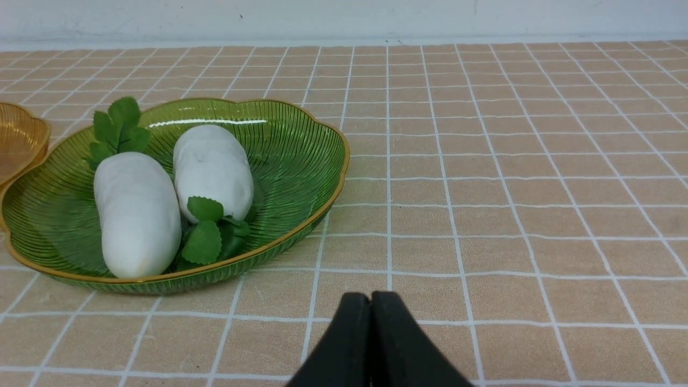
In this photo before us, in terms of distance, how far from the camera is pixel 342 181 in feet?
1.115

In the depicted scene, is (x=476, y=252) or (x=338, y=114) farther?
(x=338, y=114)

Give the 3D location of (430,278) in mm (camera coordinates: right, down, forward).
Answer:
(49, 49, 314)

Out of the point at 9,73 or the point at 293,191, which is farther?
the point at 9,73

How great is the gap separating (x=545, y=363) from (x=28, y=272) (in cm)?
33.3

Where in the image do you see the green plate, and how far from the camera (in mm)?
(301,156), 425 mm

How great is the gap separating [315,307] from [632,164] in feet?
1.009

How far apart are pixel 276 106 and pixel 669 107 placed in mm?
404

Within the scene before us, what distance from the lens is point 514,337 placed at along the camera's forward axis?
0.275 metres

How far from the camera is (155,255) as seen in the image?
0.292 meters

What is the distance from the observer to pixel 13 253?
0.297m

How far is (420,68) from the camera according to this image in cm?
62.4

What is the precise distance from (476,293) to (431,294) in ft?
0.091

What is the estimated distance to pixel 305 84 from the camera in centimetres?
59.7

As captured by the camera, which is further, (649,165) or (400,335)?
(649,165)

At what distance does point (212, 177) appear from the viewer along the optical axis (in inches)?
13.11

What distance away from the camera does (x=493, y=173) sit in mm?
414

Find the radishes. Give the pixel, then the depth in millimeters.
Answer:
[171, 188], 336 millimeters

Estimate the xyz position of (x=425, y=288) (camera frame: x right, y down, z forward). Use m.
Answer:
(0.045, 0.054, 0.307)
